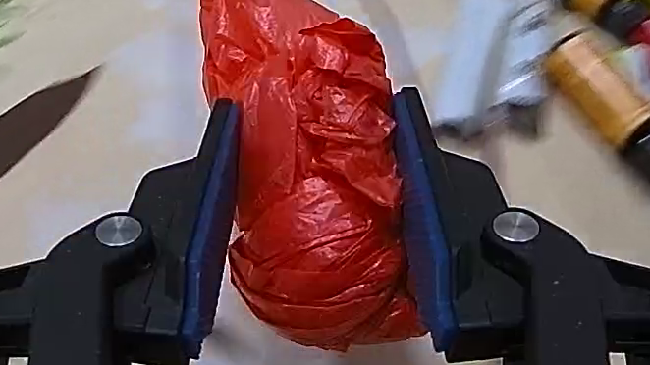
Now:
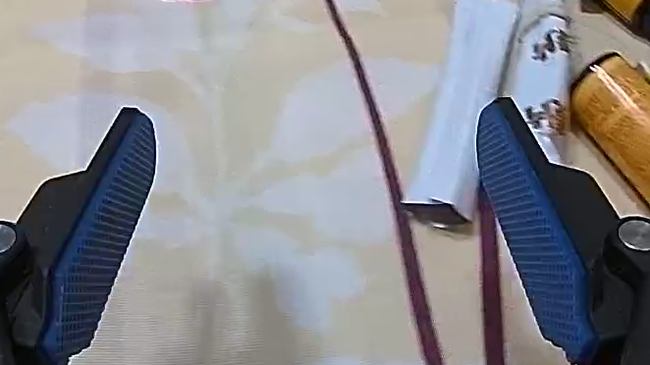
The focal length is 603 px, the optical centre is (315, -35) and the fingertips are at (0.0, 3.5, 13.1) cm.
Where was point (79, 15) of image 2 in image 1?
out of view
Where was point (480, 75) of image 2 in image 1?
[480, 43]
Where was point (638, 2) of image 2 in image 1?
[599, 4]
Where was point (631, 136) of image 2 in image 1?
[590, 89]
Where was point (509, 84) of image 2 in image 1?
[501, 52]
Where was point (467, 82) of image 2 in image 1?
[471, 47]
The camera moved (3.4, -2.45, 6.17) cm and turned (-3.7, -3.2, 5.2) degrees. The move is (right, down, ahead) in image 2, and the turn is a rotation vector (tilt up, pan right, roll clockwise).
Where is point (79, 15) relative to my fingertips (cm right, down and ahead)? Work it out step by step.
Same point in image 1: out of view, so can't triangulate
Depth by eye ≈ 21.6 cm
Right of the camera ≈ -9.0 cm
Down from the camera ≈ 1.9 cm
Offset = (right, down, depth) − fingertips = (-9.0, 1.9, 21.6) − (0.0, 3.5, 13.1) = (-9.0, -1.6, 8.5) cm
Would the fingertips close on that exact spot? no
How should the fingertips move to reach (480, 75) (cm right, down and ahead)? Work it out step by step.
Same point in image 1: (480, 43)
Lens distortion: small
Corrected for the turn = (480, 43) rotated by (3.7, 3.2, -5.2) degrees = (520, -12)
Disparity in y = -12 − 75 = -87 px
Pixels from centre = -12 − (-35) = 23 px
Depth = (focal length × move down − pixels from centre × move ahead) / disparity = (603 × (-2.45) − 23 × 6.17) / (-87) = (-1477.35 − 141.91) / (-87) = -1619.26 / (-87) = 18.6 cm
Right of the camera ≈ 5.3 cm
Down from the camera ≈ 3.5 cm
Offset = (right, down, depth) − fingertips = (5.3, 3.5, 18.6) − (0.0, 3.5, 13.1) = (5.3, 0.0, 5.5) cm
Would the fingertips close on that exact spot? no
